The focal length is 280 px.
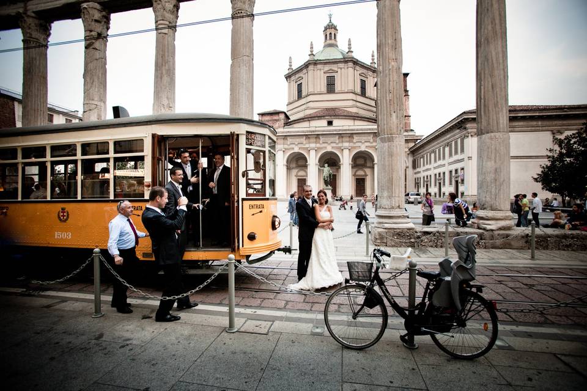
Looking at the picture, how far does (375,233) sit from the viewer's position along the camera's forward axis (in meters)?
10.1

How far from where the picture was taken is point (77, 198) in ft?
20.0

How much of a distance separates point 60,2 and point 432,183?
48780 millimetres

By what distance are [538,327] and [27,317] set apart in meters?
7.40

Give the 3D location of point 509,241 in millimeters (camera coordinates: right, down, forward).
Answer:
(7064, 1493, 9172)

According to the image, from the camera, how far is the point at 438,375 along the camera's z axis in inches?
111

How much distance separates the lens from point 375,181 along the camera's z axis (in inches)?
1932

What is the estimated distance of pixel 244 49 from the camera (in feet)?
43.2

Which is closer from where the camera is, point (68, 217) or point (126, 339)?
point (126, 339)

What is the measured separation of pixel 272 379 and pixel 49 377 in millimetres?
2253

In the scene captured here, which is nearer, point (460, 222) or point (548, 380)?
point (548, 380)

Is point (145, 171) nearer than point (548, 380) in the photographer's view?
No

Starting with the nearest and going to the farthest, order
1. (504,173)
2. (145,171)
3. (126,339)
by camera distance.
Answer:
(126,339) → (145,171) → (504,173)

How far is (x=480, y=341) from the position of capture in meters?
3.27

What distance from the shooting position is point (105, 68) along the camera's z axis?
14.2 meters

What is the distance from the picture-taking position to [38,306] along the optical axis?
4.66 m

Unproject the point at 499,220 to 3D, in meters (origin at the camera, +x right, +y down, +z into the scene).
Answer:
(7.04, 0.84, 9.55)

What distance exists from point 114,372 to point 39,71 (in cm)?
1869

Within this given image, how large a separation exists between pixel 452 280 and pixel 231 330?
280 cm

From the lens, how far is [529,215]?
2170 cm

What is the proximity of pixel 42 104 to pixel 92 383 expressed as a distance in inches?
707

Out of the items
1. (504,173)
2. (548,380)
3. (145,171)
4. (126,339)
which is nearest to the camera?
(548,380)

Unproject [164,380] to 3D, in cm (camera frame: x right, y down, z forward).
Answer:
(-127, 183, 276)
